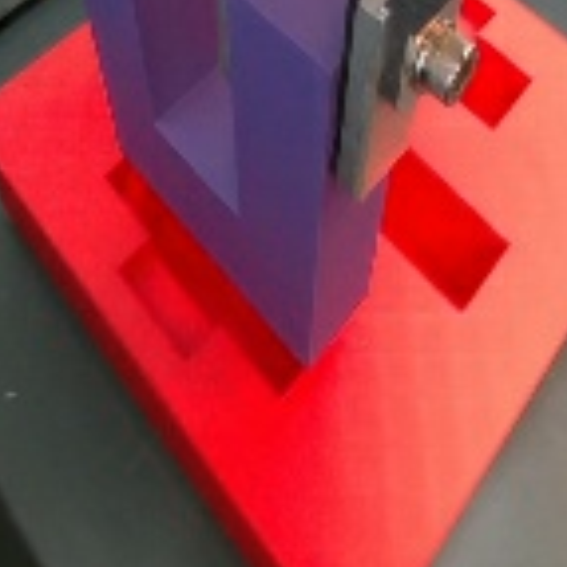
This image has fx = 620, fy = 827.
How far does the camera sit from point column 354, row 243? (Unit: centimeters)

17.7cm

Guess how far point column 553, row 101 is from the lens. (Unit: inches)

11.1in

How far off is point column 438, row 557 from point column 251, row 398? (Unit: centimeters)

9.7cm

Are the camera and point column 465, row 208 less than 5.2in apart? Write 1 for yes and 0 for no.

0

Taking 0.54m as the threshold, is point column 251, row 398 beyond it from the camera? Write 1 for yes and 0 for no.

0

